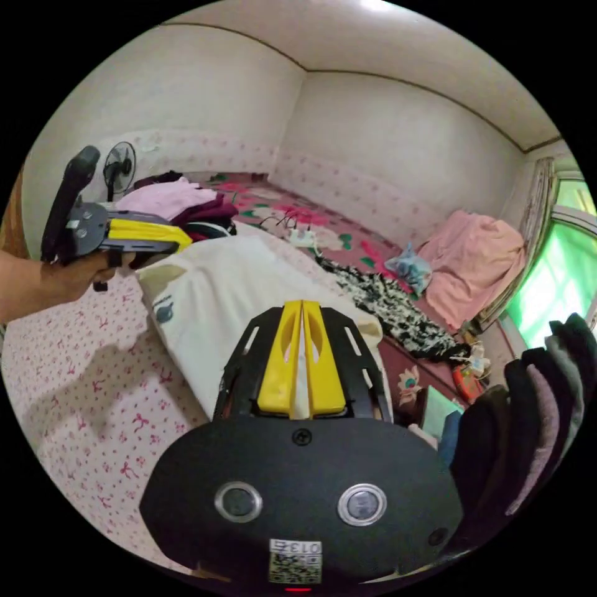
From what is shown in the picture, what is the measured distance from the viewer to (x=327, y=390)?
6.4 cm

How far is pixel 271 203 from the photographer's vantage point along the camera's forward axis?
1.807 m

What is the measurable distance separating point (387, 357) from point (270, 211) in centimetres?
163.6

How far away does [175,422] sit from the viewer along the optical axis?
0.276 metres

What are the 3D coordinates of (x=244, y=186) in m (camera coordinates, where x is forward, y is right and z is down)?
(2.145, -0.794, -1.680)

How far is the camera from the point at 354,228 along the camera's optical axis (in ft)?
6.539

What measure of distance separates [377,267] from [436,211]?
1518mm

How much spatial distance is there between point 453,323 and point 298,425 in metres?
1.736

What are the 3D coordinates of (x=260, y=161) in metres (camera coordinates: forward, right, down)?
(2.320, -0.642, -2.360)

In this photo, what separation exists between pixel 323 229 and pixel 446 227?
1527mm

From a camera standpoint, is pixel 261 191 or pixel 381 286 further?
pixel 261 191

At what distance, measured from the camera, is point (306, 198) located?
2476 mm

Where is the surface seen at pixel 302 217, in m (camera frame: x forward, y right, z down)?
(1.692, 0.041, -0.885)

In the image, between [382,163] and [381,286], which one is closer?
[381,286]

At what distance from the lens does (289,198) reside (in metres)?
2.177

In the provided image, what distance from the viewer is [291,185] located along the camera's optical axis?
2584mm

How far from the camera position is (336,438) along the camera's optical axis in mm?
44

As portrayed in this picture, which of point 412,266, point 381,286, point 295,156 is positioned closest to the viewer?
point 381,286

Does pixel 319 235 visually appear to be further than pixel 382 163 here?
No

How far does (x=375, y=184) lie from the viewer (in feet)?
6.508

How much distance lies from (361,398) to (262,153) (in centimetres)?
337.5

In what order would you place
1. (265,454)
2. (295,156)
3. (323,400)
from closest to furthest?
(265,454) → (323,400) → (295,156)

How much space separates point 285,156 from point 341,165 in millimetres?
1050
